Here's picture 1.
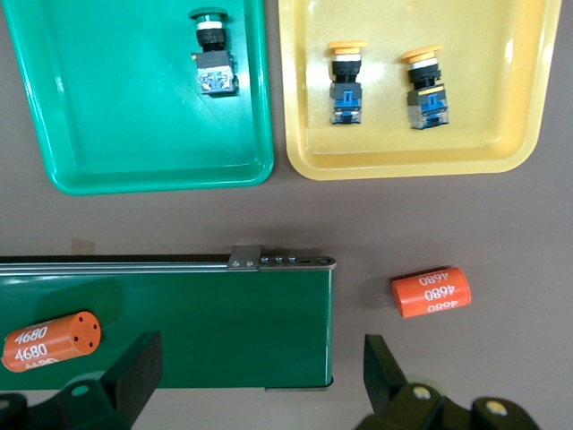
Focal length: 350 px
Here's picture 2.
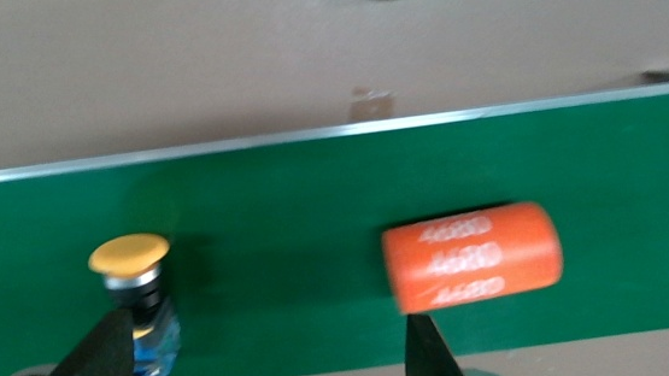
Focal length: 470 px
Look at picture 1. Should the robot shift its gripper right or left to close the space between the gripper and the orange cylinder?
left
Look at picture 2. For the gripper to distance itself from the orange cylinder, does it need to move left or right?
left
